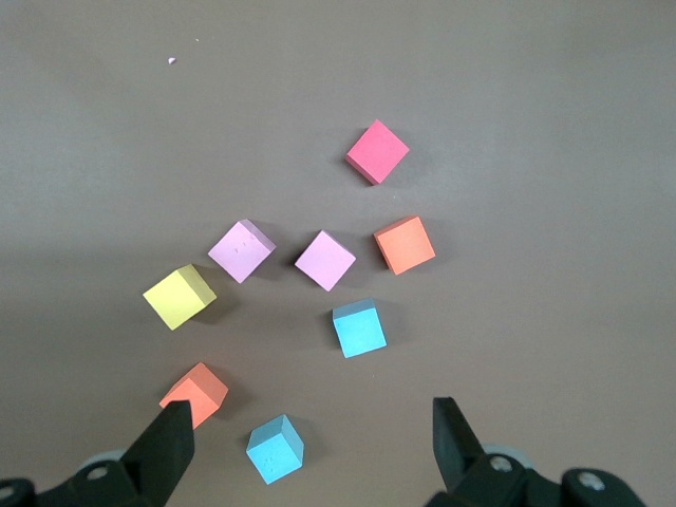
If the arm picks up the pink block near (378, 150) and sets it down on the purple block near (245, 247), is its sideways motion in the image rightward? no
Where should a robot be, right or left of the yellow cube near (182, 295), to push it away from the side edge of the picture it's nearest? left
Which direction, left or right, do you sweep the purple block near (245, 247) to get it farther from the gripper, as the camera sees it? left
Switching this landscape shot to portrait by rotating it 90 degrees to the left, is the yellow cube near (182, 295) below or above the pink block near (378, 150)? below
